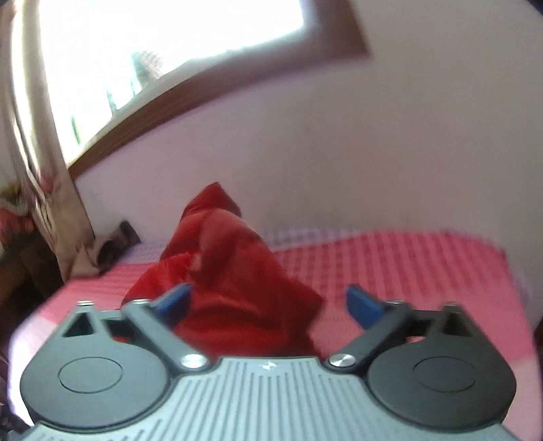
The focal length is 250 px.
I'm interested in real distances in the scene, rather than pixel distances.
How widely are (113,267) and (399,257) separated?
2.590 feet

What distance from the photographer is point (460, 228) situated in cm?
37.3

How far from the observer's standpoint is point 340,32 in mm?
312

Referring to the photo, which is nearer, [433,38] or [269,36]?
[433,38]

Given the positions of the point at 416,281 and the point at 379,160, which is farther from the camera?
the point at 379,160

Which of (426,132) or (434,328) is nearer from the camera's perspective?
(434,328)

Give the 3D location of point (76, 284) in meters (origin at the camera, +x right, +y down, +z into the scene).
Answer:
(-0.667, 0.223, 0.672)

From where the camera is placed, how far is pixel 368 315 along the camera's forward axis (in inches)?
3.58

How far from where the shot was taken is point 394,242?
413mm

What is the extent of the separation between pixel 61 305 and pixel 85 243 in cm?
42.4

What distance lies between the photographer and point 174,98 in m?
0.486

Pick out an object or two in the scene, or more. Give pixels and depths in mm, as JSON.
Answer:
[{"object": "pink bed", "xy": [407, 265], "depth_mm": 361}]

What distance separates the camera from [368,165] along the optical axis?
406 millimetres

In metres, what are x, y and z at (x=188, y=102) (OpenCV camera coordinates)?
(-0.169, -0.255, 0.479)

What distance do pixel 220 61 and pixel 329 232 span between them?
40.8cm

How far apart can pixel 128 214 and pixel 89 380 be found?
2.741 feet

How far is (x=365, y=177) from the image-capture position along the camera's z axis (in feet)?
1.370

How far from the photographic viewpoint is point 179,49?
0.496m
